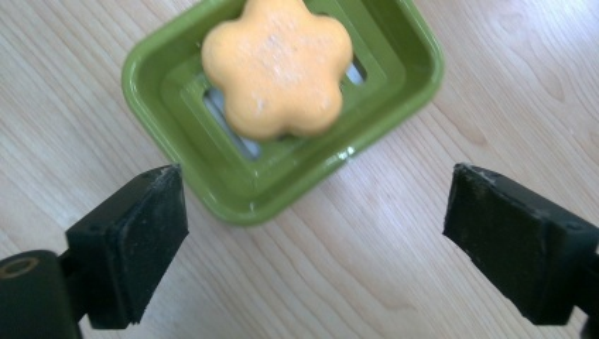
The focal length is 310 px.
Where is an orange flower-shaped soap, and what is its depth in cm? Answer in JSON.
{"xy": [277, 67], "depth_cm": 11.7}
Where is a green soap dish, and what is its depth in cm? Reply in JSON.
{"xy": [424, 78], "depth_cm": 12.6}
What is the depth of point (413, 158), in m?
0.18
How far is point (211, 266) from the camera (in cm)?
16.6
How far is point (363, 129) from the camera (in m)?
0.12
